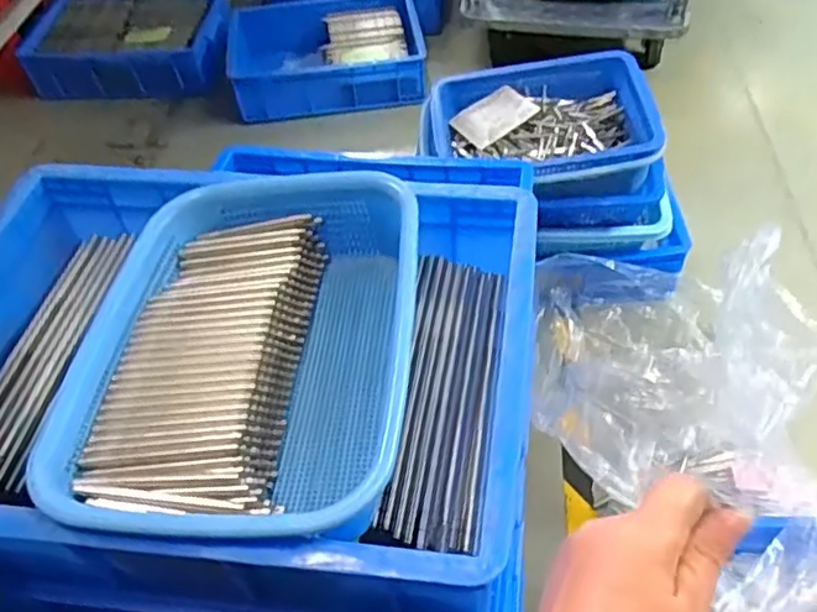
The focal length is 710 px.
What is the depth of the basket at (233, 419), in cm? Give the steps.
Edge pixels: (50, 406), (406, 404)
Real span: about 24.3 cm
Span in the image = sqrt((406 - 50)^2 + (406 - 404)^2) = 356 px
Distance from the camera = focal length * real span / span in the image = 710 * 24.3 / 356 = 48.5 cm
